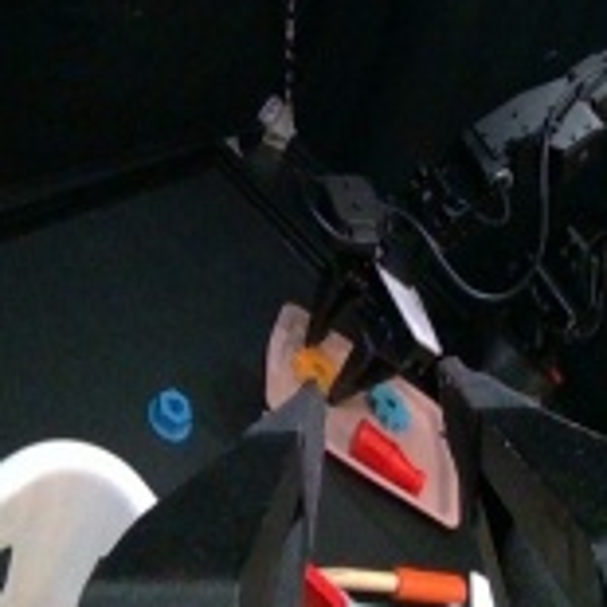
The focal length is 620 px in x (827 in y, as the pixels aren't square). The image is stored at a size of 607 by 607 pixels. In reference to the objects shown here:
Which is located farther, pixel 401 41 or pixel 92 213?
pixel 401 41

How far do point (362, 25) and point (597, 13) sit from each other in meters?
0.332

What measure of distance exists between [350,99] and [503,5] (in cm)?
25.0

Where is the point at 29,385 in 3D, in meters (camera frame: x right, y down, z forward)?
(-0.204, 0.046, 0.485)

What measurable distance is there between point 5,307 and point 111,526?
0.272 metres

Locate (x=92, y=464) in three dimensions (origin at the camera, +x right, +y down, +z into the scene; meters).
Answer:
(-0.096, 0.056, 0.295)

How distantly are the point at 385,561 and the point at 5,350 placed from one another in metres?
0.340

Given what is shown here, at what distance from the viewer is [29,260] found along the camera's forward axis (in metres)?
0.563

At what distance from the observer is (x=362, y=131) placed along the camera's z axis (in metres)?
0.949

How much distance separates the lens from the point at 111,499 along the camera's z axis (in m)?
0.297

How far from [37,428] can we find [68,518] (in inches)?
7.35

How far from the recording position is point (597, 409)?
873 mm

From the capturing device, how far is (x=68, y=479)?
0.955 feet

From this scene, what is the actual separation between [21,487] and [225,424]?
294 mm

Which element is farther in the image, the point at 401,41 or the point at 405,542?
the point at 401,41

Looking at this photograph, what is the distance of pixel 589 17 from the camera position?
0.765 meters

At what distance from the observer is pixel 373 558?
1.800 ft

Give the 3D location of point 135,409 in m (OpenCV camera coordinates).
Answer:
(-0.136, 0.065, 0.522)

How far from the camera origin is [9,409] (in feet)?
1.526

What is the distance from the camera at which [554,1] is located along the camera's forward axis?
0.781 m
